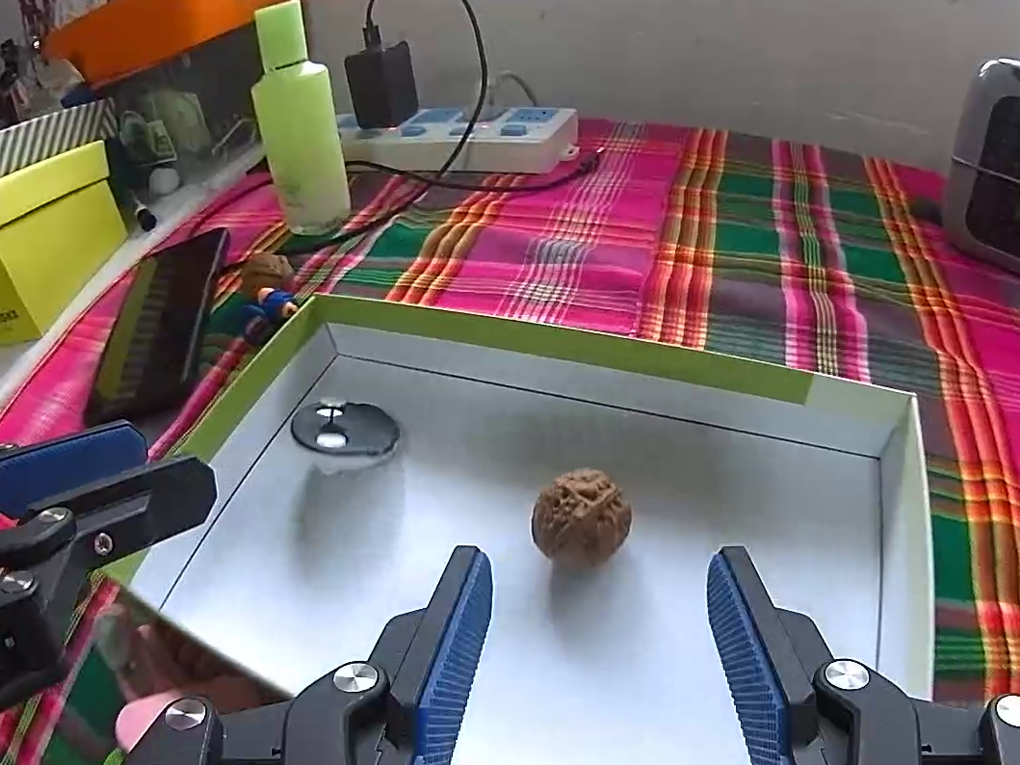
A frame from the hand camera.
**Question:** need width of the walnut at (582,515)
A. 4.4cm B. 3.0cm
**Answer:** B

